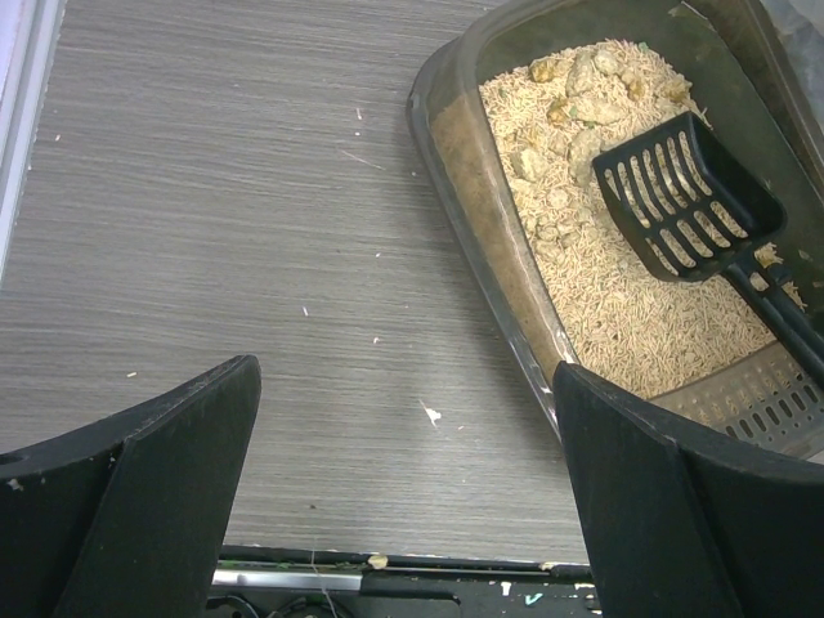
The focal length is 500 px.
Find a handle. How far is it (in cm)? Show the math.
Location: (777, 309)
Opposite edges: (772, 330), (798, 307)
Apparent size = √((798 − 772)² + (330 − 307)²) = 35 px
Actual size ≈ 2.1 cm
Distance from the camera = focal length × actual size ÷ apparent size = 500 × 2.1 ÷ 35 = 30.0 cm
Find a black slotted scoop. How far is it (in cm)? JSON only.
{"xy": [693, 213], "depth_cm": 37.5}
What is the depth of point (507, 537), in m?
0.360
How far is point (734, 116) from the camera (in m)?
0.387
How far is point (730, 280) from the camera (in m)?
0.337
